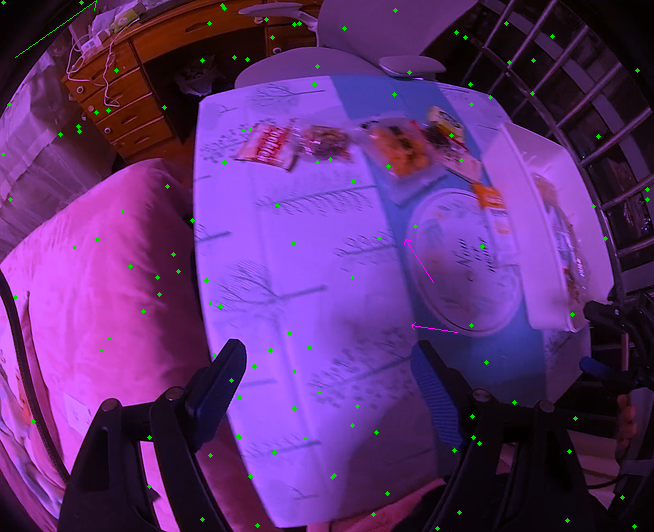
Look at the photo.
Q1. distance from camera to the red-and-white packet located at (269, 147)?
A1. 28.8 cm

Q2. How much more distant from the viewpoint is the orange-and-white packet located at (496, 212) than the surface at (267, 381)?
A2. 4.9 cm

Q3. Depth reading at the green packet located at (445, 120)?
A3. 32.2 cm

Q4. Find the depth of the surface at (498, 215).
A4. 29.2 cm

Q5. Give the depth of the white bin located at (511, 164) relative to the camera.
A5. 26.2 cm

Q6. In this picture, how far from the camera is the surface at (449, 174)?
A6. 32.1 cm

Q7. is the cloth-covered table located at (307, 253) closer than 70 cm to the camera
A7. Yes

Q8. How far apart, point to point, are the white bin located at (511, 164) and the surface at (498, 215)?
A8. 8.1 cm

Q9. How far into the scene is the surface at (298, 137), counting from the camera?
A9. 28.9 cm

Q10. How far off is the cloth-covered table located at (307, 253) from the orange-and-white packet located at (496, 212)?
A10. 27.3 cm

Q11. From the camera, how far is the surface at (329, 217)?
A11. 28.8 cm

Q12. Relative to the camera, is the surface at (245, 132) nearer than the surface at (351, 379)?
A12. No

